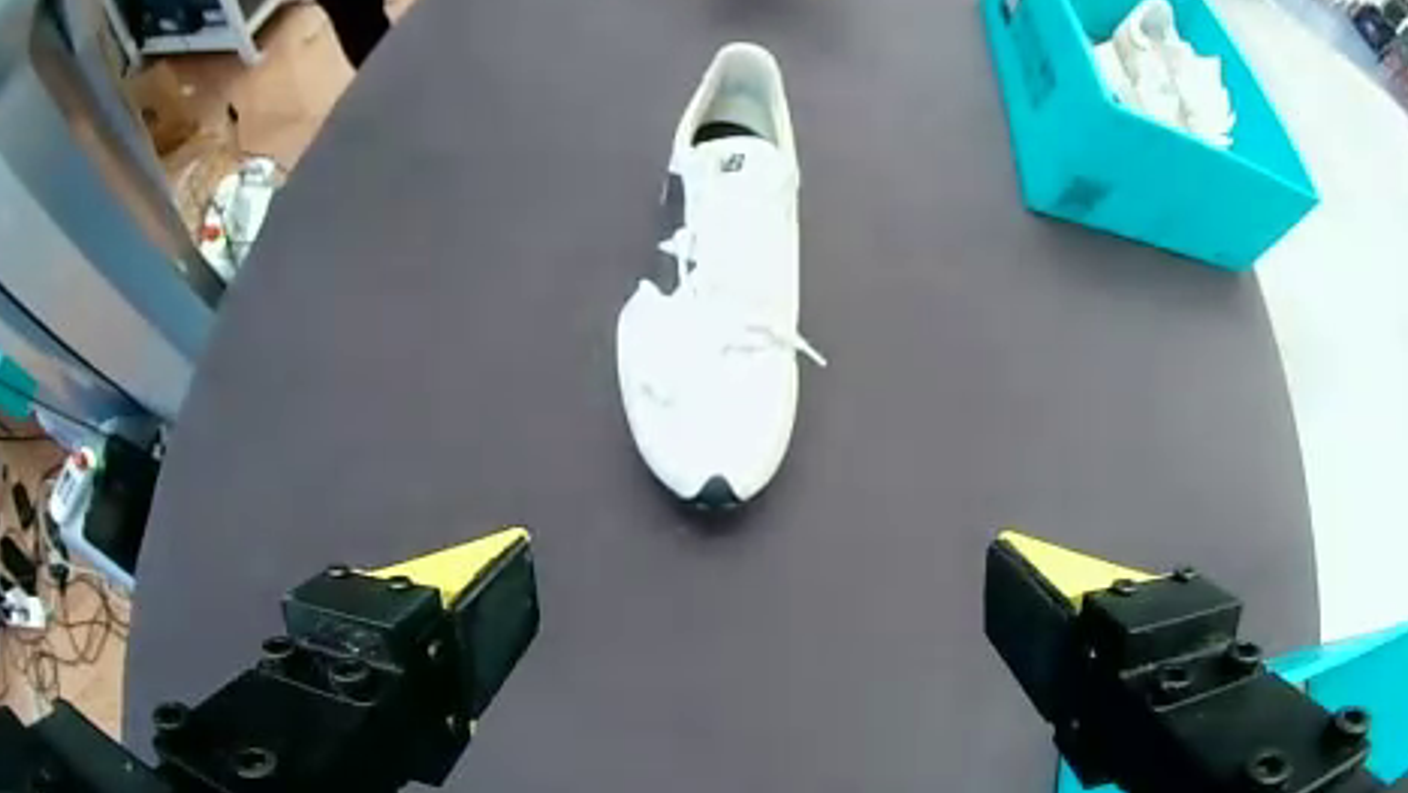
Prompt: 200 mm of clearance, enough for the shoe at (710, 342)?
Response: yes

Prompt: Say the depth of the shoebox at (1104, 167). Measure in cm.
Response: 47.1

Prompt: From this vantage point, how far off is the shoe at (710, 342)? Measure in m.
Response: 0.339

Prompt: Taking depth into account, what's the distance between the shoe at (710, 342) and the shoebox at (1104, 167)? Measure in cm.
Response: 36.9

